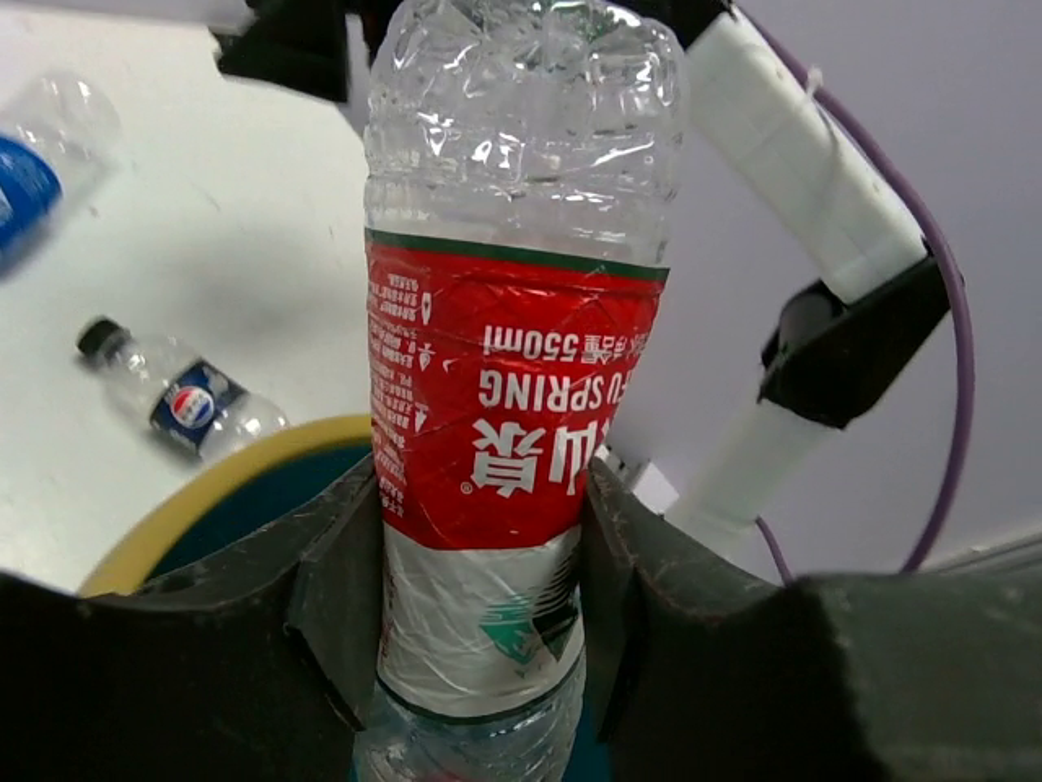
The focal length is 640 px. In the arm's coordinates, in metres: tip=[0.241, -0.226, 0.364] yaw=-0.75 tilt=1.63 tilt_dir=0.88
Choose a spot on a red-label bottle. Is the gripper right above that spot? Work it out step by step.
Red-label bottle: pixel (513, 408)
Going straight down, the gripper lands at: (84, 767)
Gap right in the image ~ -0.022 m, after correcting for the viewing angle (in raw pixels, the point is right of the landing spot)
Gap up in the image ~ -0.019 m, after correcting for the viewing angle (in raw pixels, the point is above the landing spot)
Image right, in the arm's axes = (cos(yaw), sin(yaw)) = (cos(-0.75), sin(-0.75)) = (0.732, -0.682)
Image up, in the arm's axes = (-sin(yaw), cos(yaw)) = (0.682, 0.732)
Move = gap right * image right + gap up * image up = -0.022 * (0.732, -0.682) + (-0.019) * (0.682, 0.732) = (-0.029, 0.001) m
Goal = tip + move = (0.241, -0.226) + (-0.029, 0.001) = (0.212, -0.225) m
Distance to move = sqrt((-0.029)**2 + 0.001**2) = 0.029 m
Lined up (within 0.02 m)? 0.029 >= 0.02, so no
